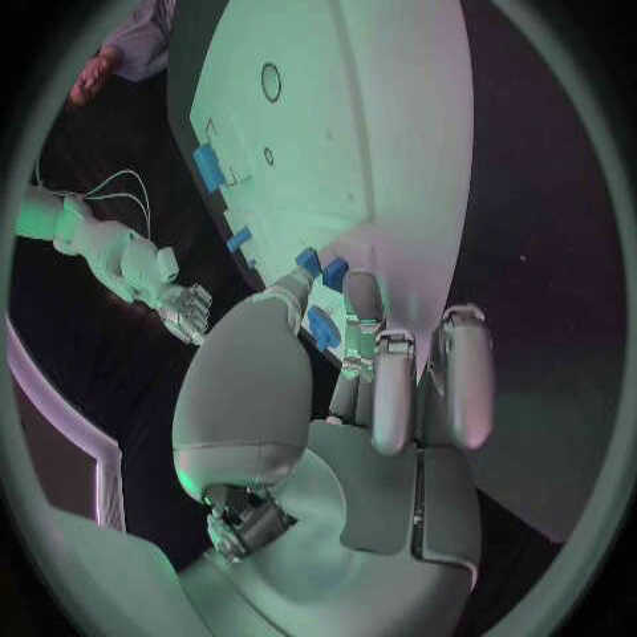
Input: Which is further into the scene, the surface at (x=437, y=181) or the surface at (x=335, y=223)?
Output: The surface at (x=335, y=223).
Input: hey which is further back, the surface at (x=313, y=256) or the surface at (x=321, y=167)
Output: The surface at (x=313, y=256).
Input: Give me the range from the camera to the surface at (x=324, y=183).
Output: 4.1 inches.
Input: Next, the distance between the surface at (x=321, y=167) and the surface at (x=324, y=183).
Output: 0.3 inches.
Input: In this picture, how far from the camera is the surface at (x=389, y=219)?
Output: 3.8 inches.
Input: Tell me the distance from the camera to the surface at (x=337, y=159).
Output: 3.5 inches.
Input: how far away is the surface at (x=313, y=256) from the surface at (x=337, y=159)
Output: 3.0 inches.
